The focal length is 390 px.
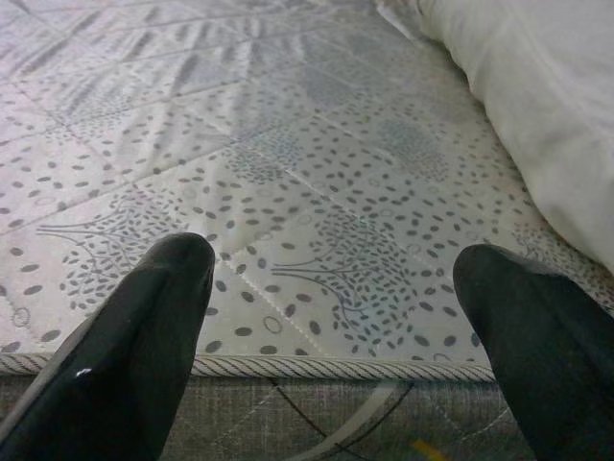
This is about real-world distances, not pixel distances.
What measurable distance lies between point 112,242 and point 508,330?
0.241 meters

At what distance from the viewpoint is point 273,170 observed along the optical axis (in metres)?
0.330

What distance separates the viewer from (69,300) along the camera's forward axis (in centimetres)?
21.7

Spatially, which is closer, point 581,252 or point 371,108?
point 581,252

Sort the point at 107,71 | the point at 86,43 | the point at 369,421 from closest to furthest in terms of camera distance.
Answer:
1. the point at 369,421
2. the point at 107,71
3. the point at 86,43

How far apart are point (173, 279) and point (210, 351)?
0.143 meters

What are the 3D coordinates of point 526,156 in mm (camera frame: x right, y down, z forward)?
(192, -66, 344)

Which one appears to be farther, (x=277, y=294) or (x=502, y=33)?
(x=502, y=33)

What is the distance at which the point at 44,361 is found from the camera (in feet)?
0.629

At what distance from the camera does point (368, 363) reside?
21.5cm

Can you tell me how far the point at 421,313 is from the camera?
0.244 m

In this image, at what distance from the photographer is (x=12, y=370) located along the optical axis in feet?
0.622

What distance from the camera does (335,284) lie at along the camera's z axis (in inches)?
9.84

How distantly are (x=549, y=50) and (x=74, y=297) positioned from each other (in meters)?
0.406

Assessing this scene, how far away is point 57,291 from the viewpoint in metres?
0.220

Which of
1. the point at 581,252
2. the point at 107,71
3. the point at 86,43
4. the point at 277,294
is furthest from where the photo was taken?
the point at 86,43

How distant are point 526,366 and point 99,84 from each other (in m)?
0.454

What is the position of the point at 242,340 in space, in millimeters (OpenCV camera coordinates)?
(-38, 61, 214)

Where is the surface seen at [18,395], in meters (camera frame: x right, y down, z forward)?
(-0.143, 0.081, 0.190)

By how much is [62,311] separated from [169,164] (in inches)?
5.71

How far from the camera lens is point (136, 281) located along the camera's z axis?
74mm

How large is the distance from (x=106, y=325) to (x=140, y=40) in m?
0.544

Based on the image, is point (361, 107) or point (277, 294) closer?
point (277, 294)
